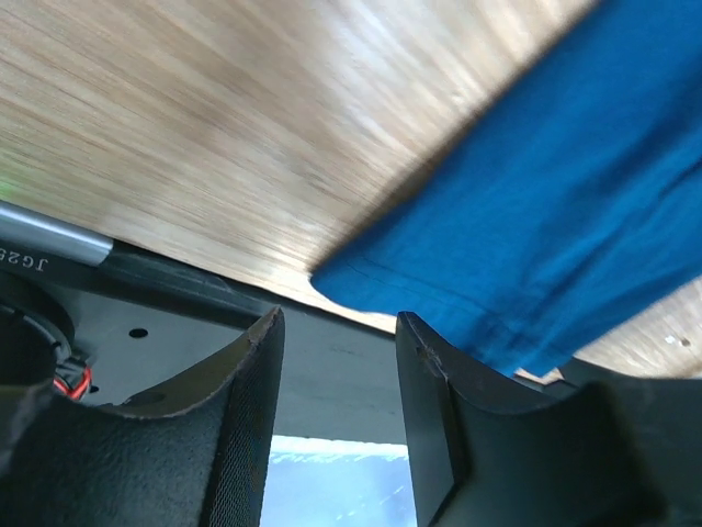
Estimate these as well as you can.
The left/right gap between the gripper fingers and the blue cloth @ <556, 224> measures 8.8 cm right.
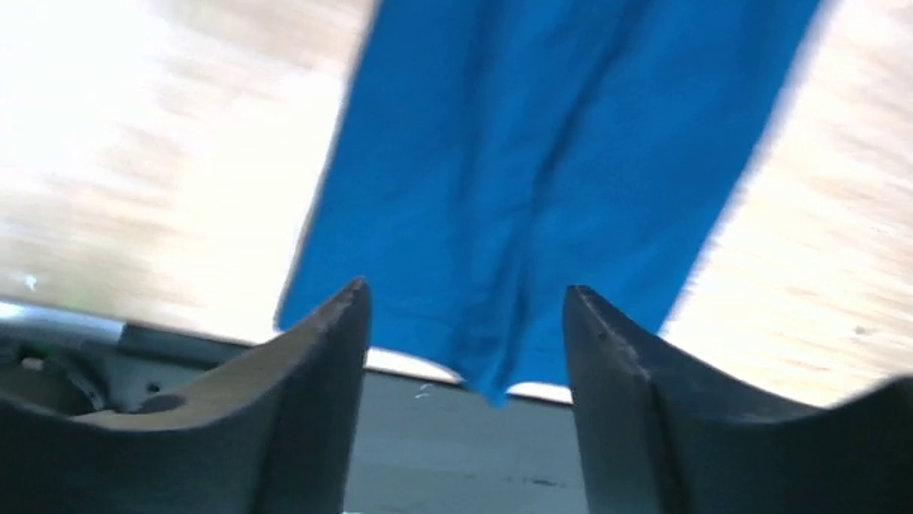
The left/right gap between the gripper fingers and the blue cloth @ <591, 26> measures 5.3 cm right.
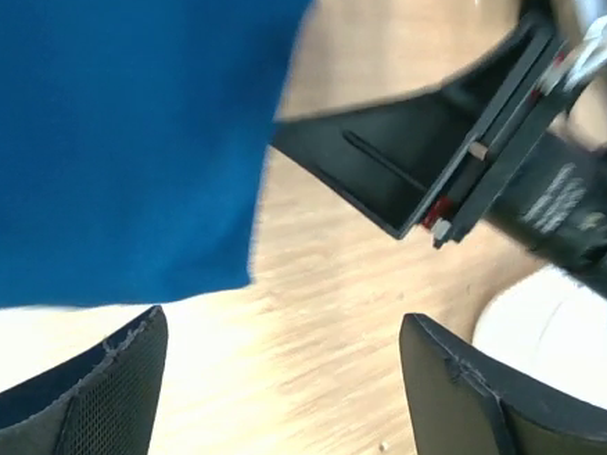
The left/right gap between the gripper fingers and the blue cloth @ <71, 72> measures 10.3 cm left.
